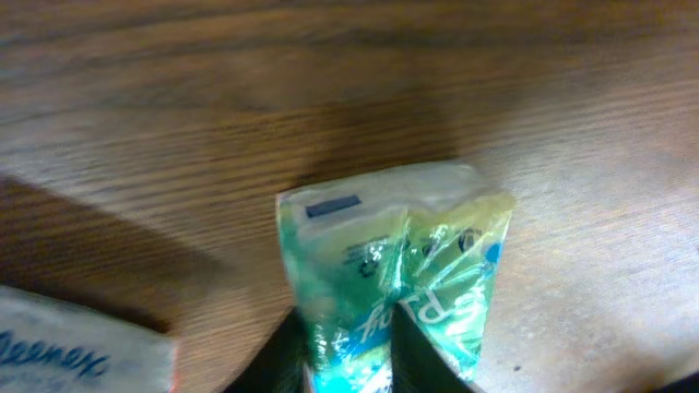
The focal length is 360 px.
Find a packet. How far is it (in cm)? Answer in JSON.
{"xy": [391, 233], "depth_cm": 7.3}
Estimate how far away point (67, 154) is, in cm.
6.8
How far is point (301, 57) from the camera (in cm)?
7.2
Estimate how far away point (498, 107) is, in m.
0.09
